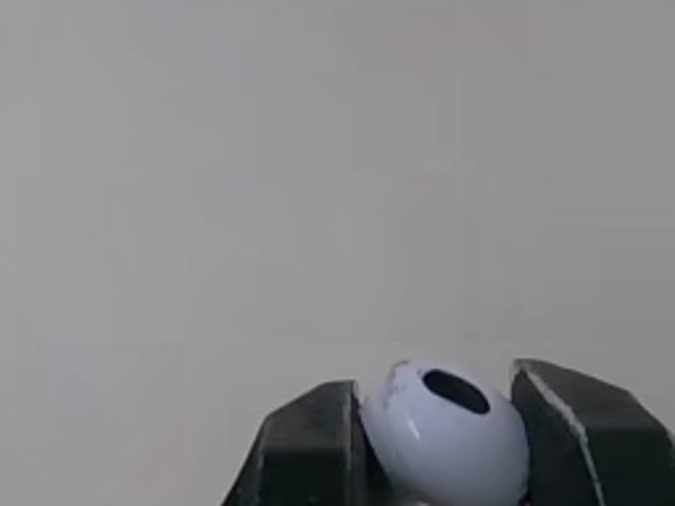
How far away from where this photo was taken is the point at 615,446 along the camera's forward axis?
7.6 cm

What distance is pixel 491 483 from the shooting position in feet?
0.288

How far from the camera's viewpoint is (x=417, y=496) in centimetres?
8.9

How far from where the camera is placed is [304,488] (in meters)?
0.074

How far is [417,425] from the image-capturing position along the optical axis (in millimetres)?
89

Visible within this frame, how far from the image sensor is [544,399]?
8.8 cm

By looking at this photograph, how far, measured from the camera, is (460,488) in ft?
0.287
